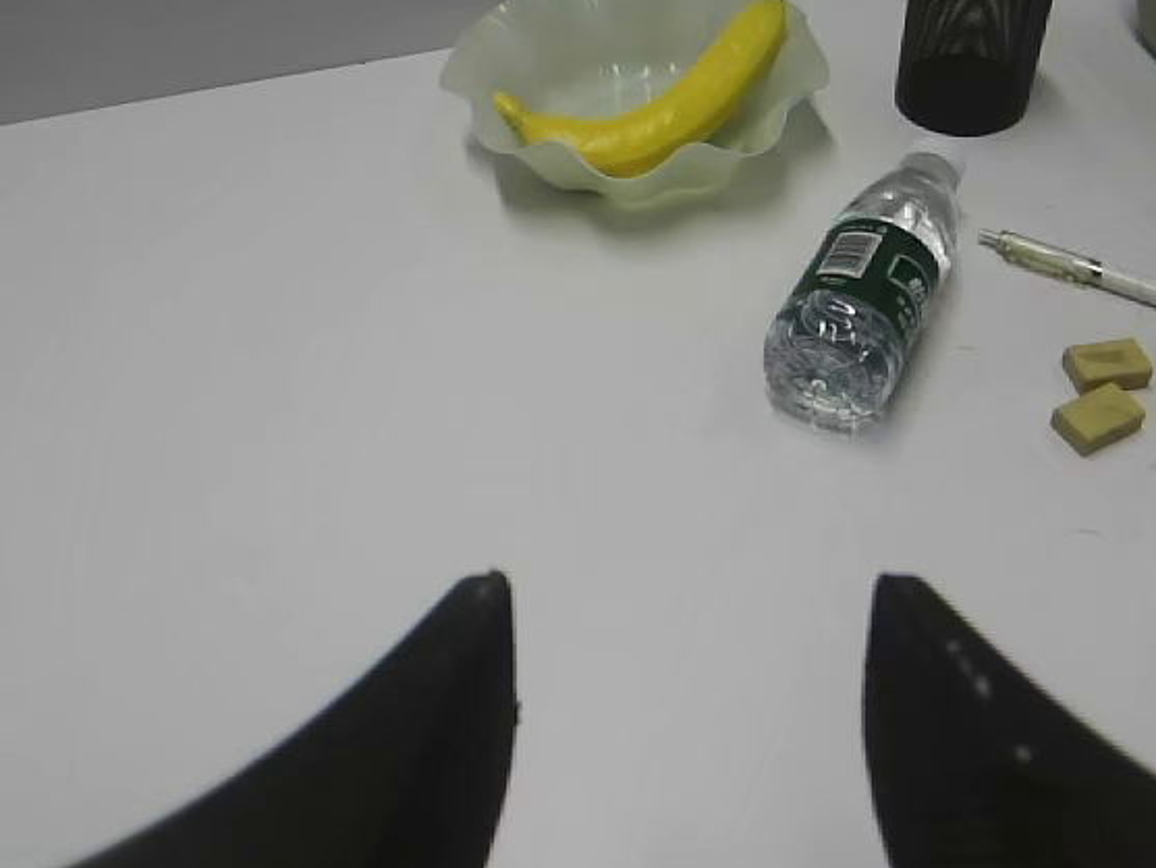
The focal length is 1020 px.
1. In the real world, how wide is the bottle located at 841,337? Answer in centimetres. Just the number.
5.5
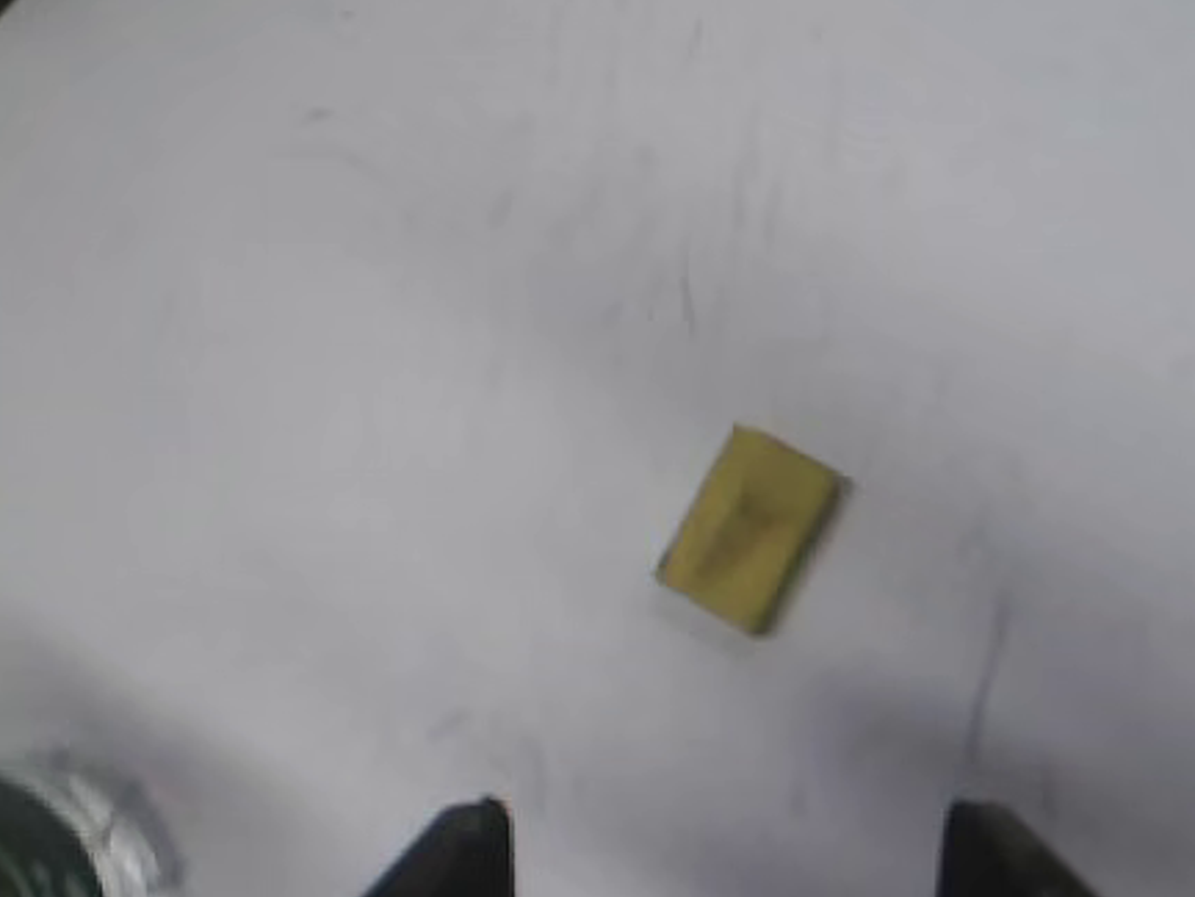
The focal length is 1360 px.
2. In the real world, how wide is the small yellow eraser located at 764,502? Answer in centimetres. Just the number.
2.2
